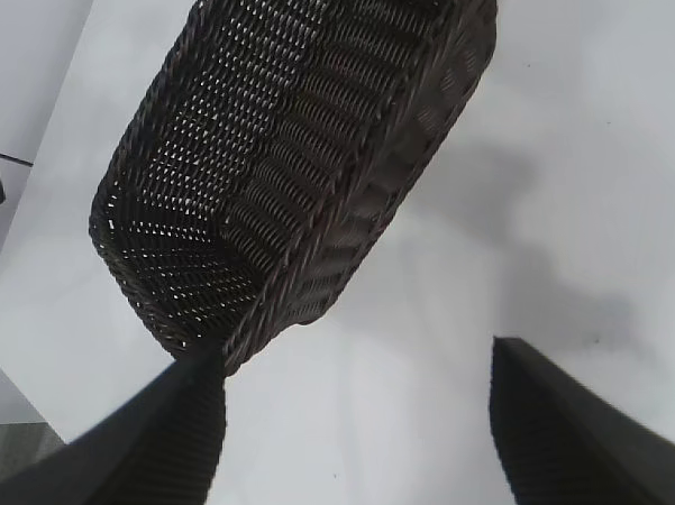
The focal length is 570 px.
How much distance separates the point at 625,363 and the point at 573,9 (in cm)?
20.5

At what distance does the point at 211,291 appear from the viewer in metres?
0.378

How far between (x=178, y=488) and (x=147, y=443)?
0.017m

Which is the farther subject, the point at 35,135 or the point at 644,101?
the point at 35,135

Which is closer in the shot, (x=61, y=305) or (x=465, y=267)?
(x=465, y=267)

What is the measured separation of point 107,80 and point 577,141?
515 millimetres

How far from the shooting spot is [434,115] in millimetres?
304

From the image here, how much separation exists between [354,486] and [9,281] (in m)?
0.491

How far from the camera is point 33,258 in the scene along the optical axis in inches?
24.89

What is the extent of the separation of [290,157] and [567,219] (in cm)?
19.8

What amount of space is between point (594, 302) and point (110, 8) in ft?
2.058

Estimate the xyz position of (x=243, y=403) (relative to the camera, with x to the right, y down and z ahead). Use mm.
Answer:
(-67, 107, 415)

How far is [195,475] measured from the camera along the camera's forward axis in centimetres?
10.5

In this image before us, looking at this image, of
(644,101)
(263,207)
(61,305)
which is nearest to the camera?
(644,101)

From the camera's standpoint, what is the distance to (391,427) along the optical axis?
34.3cm

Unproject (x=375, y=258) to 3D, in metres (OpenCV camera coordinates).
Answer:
(0.025, 0.004, 0.377)

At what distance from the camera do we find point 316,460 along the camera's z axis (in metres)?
0.368

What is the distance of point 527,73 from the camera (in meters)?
0.340

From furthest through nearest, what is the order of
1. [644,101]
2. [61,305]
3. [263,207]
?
[61,305] > [263,207] > [644,101]

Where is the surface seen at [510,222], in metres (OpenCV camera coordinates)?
(0.099, -0.017, 0.330)

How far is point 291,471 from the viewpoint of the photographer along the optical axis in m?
0.378

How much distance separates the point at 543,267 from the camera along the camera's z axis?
31.3 centimetres

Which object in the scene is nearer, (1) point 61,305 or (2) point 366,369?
(2) point 366,369
